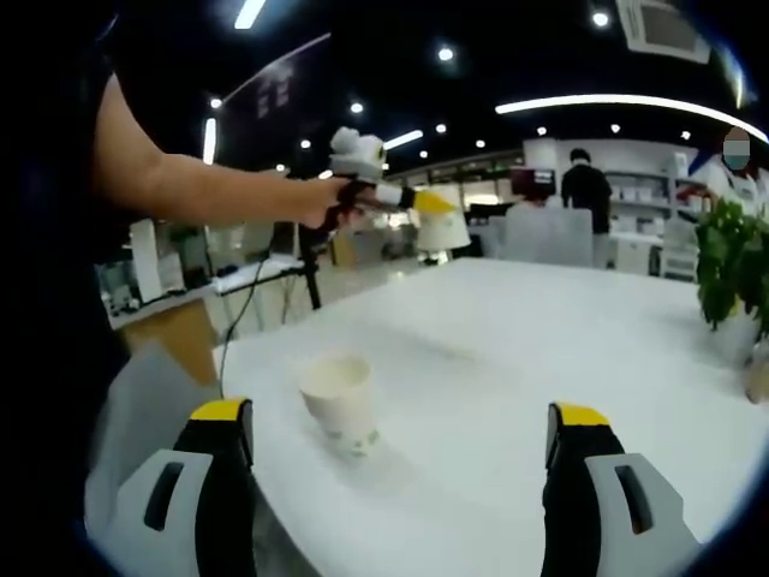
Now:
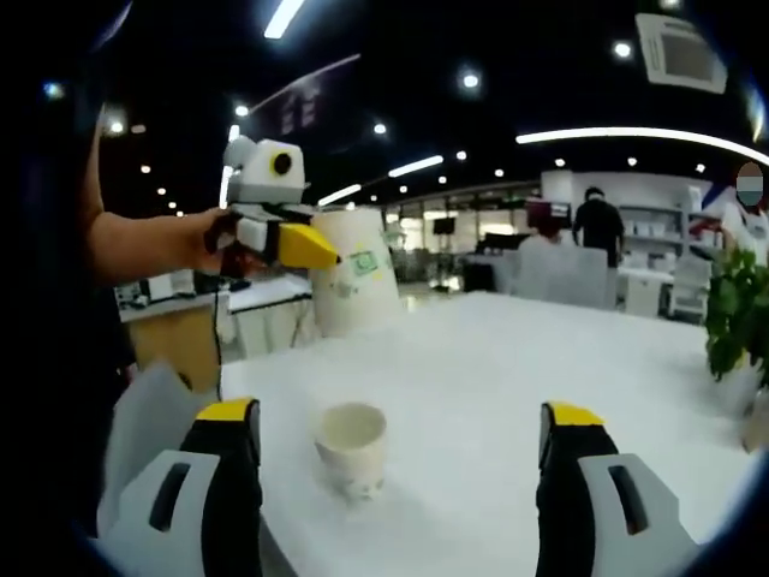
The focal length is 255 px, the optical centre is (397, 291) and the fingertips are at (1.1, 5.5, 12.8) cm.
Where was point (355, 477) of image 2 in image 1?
[345, 430]
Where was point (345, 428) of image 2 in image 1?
[332, 379]
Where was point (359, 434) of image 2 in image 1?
[347, 384]
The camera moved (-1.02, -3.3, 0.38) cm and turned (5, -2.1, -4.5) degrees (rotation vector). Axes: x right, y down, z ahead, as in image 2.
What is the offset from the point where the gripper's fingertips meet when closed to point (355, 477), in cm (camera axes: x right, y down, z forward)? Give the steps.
Match in image 1: (345, 430)
Lens distortion: too large to triangulate
Depth ~ 19.0 cm
Right of the camera ~ -4.0 cm
Down from the camera ~ 17.5 cm
Offset = (right, down, depth) - fingertips = (-4.0, 17.5, 19.0) - (1.1, 5.5, 12.8) = (-5.1, 12.0, 6.2) cm
Between the fingers? no
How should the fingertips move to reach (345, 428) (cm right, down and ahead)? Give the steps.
Match in image 1: (332, 379)
Lens distortion: too large to triangulate
Depth ~ 22.5 cm
Right of the camera ~ -5.2 cm
Down from the camera ~ 13.7 cm
Offset = (right, down, depth) - fingertips = (-5.2, 13.7, 22.5) - (1.1, 5.5, 12.8) = (-6.3, 8.2, 9.7) cm
Between the fingers? no
